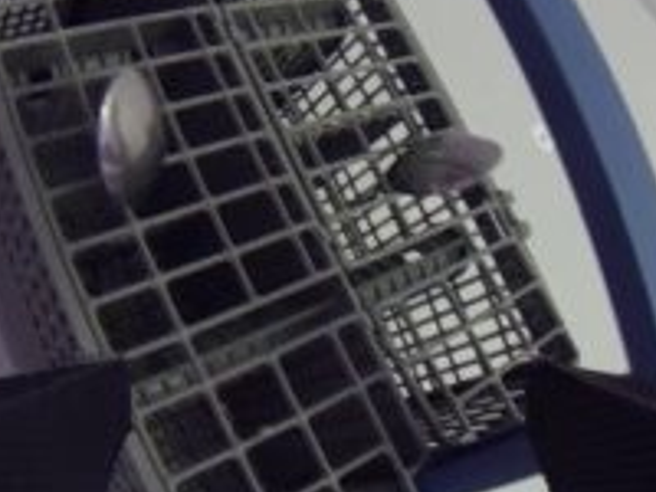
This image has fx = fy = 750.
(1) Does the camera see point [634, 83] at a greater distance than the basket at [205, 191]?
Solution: Yep.
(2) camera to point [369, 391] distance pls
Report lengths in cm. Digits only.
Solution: 19.6
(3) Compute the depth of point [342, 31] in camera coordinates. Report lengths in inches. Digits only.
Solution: 9.3
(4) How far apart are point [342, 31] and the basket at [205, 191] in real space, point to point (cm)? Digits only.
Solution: 7.9
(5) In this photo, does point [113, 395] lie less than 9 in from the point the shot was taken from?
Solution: Yep.
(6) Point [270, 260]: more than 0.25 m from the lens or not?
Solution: Nope.
